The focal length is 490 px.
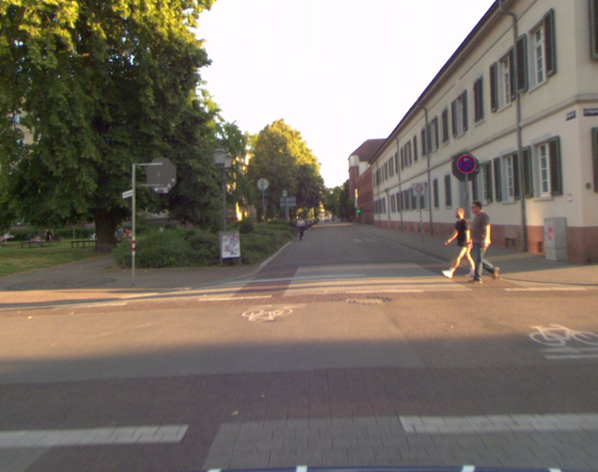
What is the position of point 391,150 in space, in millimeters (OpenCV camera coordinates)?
(8725, -8032, 46106)

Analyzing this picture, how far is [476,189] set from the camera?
2069 cm

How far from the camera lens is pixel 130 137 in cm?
2221

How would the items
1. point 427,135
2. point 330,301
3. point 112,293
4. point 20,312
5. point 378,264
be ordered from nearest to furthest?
1. point 330,301
2. point 20,312
3. point 112,293
4. point 378,264
5. point 427,135

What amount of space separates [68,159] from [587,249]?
61.4 feet

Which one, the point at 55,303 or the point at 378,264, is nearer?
the point at 55,303

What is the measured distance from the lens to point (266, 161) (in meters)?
62.6

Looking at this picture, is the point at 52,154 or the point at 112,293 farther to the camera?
the point at 52,154

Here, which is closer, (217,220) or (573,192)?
(573,192)

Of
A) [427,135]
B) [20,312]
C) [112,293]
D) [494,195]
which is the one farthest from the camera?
[427,135]

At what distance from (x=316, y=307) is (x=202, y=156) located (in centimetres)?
1622

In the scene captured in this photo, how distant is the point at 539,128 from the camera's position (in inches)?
571

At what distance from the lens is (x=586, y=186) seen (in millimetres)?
12256

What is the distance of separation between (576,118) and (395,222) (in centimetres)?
3365

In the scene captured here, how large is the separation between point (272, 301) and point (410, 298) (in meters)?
2.79

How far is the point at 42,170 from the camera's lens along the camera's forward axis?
70.0 feet

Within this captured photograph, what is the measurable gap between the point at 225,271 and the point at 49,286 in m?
5.20

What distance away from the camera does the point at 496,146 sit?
1820 centimetres

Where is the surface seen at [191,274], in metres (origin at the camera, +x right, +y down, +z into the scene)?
(-3.45, 1.22, 15.98)

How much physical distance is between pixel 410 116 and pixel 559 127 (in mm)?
21388

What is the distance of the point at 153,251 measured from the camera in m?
17.1

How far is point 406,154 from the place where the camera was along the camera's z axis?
3756 centimetres

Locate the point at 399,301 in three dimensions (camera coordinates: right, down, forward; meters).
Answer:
(1.82, 1.17, 8.92)
